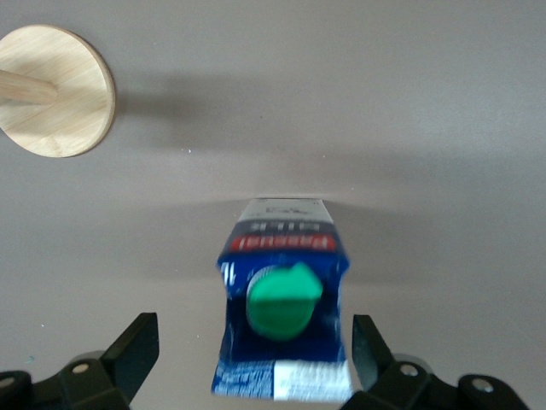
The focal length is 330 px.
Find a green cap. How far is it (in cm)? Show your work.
Location: (283, 296)
Edges: (264, 335), (297, 263)
Size in the image = sqrt((297 - 264)^2 + (335 - 263)^2) = 79 px
Real size: about 3.8 cm
Distance from the camera = focal length * real size / size in the image = 330 * 3.8 / 79 = 15.9 cm
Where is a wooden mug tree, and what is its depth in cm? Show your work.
Location: (57, 94)
Edges: (57, 27), (57, 156)
Size in the image = 156 - 27 = 129 px
Real size: about 12.1 cm
Distance from the camera = focal length * real size / size in the image = 330 * 12.1 / 129 = 31.0 cm
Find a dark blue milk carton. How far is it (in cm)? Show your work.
Location: (283, 264)
Edges: (227, 297), (339, 301)
Size in the image = sqrt((339 - 227)^2 + (301 - 297)^2) = 112 px
Real size: about 5.6 cm
Distance from the camera = focal length * real size / size in the image = 330 * 5.6 / 112 = 16.5 cm
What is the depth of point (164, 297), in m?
0.377
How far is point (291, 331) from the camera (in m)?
0.158
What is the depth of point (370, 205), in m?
0.351
